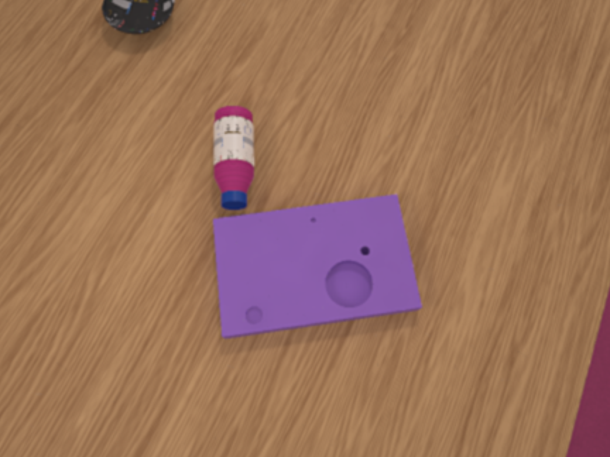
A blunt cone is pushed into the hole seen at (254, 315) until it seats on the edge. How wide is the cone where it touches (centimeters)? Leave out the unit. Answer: 2
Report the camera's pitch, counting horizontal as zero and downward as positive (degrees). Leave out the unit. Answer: 71
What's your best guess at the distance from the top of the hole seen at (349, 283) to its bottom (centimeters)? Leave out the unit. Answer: 1
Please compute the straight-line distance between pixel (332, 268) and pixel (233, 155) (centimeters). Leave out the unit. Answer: 17
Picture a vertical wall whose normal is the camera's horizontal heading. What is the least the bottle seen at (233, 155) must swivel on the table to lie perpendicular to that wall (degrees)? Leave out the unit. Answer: 0
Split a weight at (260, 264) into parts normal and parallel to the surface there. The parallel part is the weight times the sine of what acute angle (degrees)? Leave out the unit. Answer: 0
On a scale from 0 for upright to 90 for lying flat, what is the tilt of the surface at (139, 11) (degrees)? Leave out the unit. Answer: 90
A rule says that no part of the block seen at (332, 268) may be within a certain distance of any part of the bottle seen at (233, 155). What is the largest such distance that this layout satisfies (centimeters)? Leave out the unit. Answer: 1
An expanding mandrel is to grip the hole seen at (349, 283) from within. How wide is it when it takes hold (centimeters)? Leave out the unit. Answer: 5
